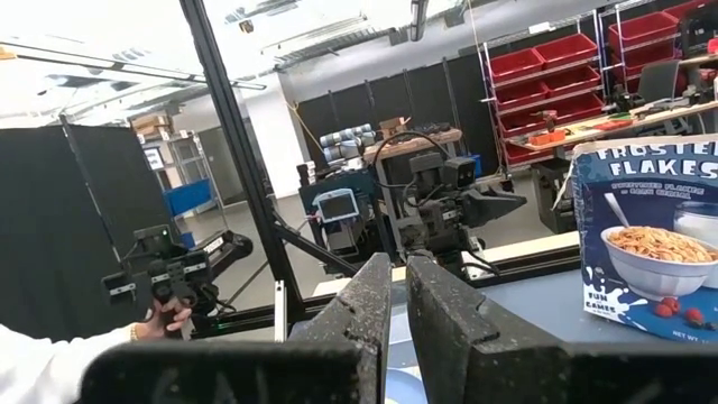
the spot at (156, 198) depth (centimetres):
317
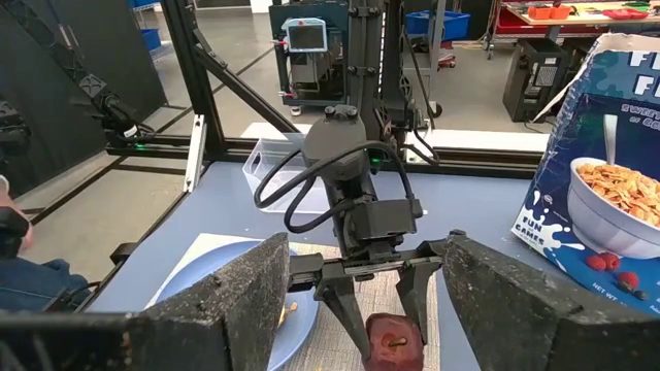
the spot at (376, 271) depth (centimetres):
34
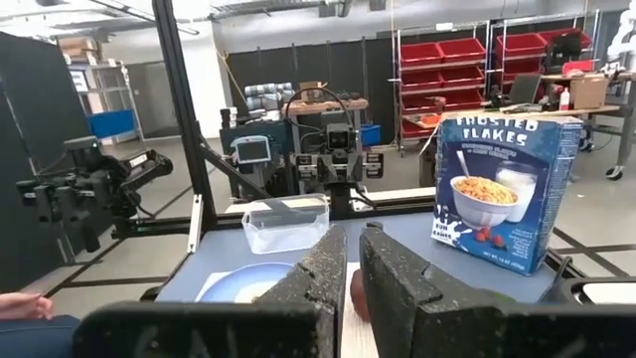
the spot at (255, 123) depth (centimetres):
284
